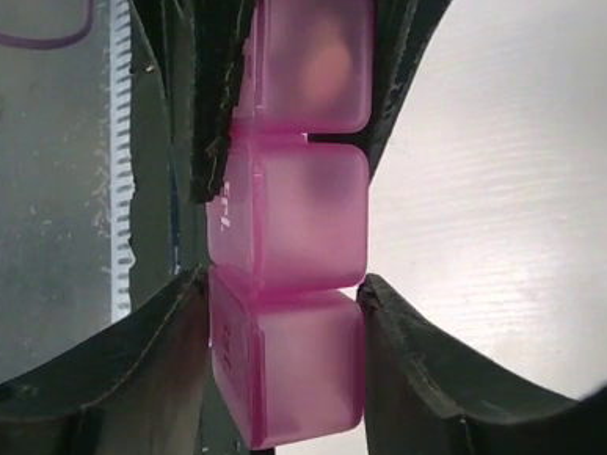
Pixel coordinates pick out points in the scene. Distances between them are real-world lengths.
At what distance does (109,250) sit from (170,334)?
1.262 feet

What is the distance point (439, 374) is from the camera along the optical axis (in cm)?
8.5

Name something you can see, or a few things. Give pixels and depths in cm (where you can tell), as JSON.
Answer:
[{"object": "purple cable", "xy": [24, 43]}, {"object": "pill box", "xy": [290, 228], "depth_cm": 10.3}]

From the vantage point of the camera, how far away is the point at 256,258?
0.336 feet

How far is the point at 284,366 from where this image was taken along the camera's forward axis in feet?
0.344

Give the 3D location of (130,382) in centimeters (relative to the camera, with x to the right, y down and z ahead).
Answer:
(-2.2, 2.0, 8.0)

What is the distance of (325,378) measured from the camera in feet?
0.353

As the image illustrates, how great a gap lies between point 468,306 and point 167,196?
0.226 metres

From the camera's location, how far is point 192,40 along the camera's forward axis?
0.327 ft

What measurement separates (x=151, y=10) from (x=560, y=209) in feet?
0.738

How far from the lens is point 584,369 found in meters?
0.277

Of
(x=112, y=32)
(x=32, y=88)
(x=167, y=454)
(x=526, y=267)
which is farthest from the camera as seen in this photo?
(x=32, y=88)

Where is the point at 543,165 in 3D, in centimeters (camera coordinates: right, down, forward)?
(11.4, -3.0, 29.4)

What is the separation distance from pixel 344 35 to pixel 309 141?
0.063ft

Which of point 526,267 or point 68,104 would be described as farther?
point 68,104

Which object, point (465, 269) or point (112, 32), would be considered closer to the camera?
point (465, 269)

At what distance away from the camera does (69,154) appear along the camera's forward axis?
505mm

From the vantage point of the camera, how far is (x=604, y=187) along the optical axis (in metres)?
0.278
